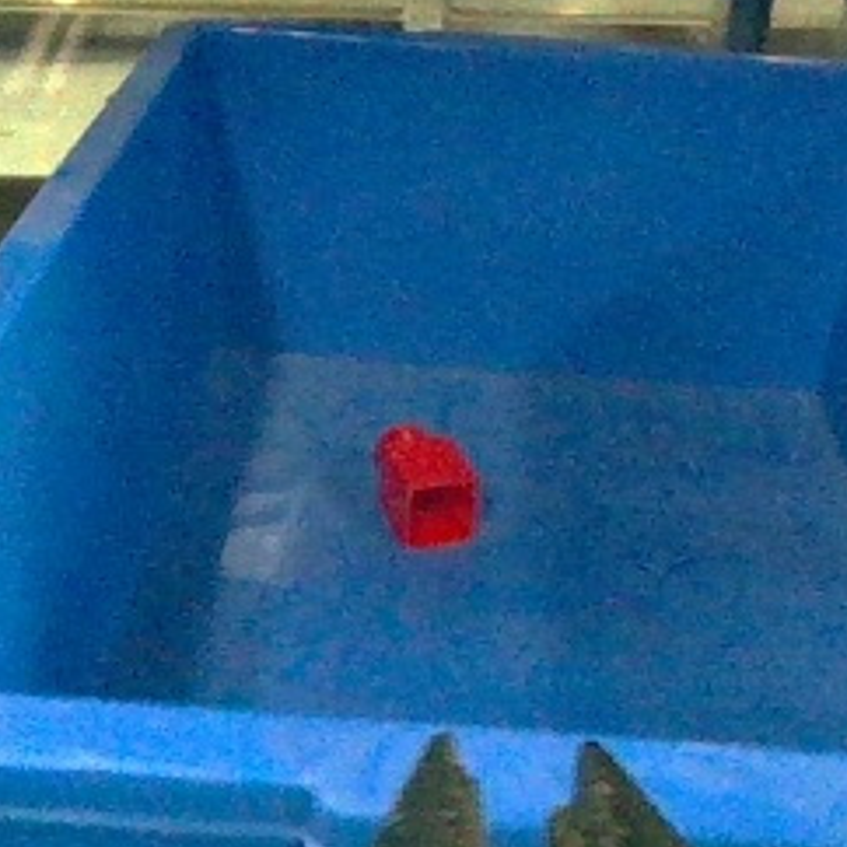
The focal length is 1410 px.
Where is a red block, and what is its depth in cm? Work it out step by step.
Position in the image: (425, 477)
Edges: (427, 432), (427, 547)
Span in the image = 547 − 432 = 115 px
True span ≈ 5.3 cm
Depth = focal length × true span ÷ span in the image = 1410 × 5.3 ÷ 115 = 65.0 cm
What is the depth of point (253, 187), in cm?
71.0
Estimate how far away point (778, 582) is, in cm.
60.1
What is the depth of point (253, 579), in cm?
58.6
